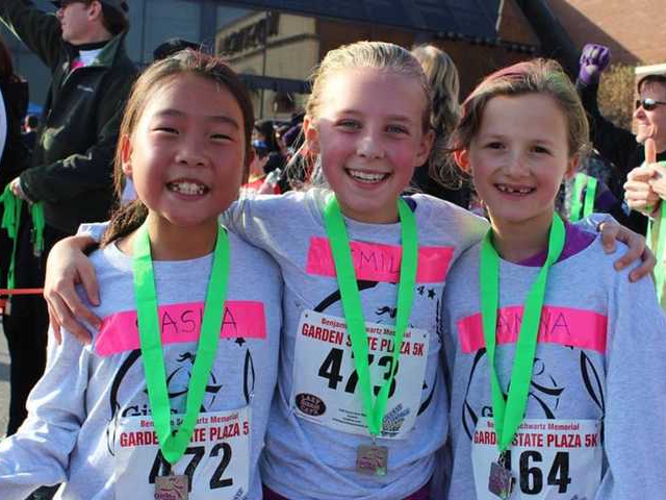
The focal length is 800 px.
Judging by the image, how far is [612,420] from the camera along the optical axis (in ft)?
6.30

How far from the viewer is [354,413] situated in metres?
2.05

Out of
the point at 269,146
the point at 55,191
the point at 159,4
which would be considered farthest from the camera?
the point at 159,4

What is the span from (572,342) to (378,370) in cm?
49

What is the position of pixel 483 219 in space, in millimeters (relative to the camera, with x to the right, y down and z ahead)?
(453, -93, 2407)

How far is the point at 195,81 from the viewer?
80.6 inches

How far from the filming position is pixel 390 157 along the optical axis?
209 cm

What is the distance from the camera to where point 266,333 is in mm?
2073

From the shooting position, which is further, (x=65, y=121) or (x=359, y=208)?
(x=65, y=121)

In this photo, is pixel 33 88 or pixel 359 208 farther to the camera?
pixel 33 88

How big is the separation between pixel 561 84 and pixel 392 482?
1.17 m

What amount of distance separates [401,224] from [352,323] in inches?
12.6

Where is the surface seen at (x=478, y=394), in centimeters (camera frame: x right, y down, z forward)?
(38, 38, 208)

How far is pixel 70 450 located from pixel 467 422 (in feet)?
3.27

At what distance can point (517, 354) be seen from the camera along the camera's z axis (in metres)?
2.00

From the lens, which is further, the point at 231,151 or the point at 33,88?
the point at 33,88

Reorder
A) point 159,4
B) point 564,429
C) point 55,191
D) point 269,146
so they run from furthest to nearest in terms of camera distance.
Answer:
point 159,4, point 269,146, point 55,191, point 564,429

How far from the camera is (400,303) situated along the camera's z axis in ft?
6.82

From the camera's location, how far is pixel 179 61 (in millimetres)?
2106

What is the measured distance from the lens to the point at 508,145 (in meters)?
2.14

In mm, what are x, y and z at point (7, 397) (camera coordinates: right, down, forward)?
(-2056, 931, 5099)

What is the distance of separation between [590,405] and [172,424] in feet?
3.38

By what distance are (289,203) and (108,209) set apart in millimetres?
1861
